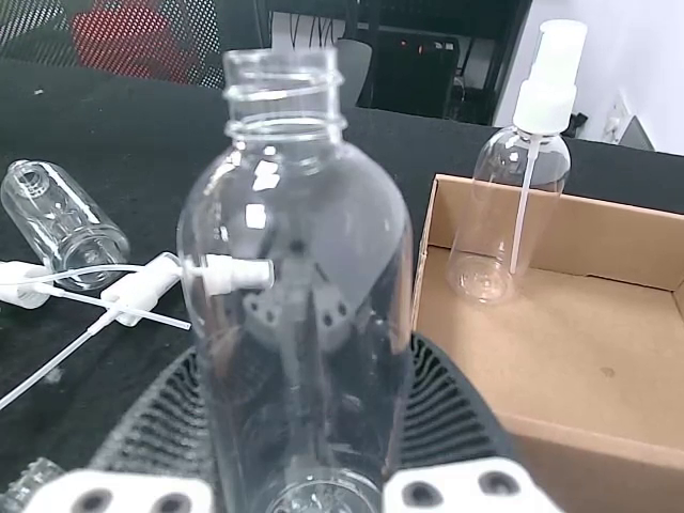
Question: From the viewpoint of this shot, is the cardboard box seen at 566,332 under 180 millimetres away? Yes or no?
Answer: No

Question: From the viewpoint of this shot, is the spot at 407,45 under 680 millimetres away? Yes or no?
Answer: No

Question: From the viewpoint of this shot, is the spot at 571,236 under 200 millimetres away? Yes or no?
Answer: No

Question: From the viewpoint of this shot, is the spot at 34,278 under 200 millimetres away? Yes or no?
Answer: No

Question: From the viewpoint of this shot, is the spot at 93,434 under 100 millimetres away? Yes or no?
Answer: No

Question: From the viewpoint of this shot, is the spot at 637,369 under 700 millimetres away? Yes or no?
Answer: Yes

